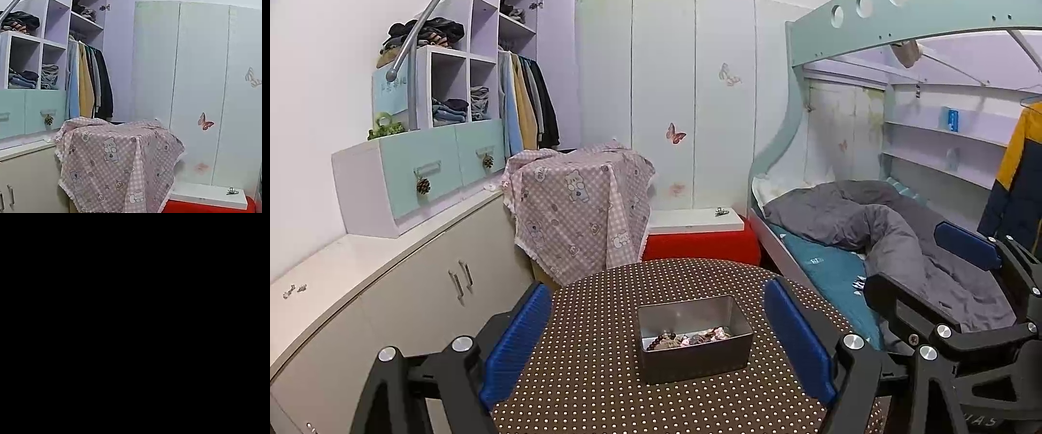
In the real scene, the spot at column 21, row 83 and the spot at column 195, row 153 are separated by 1.32 metres, point to point.
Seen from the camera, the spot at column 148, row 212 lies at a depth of 1.19 metres.
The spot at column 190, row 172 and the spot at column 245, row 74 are 0.87 metres apart.
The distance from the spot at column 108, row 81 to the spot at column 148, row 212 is 1.01 metres.
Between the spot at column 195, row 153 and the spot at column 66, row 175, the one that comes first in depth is the spot at column 66, row 175.
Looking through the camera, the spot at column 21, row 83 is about 1.14 metres away.
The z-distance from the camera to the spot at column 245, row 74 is 1.66 metres.
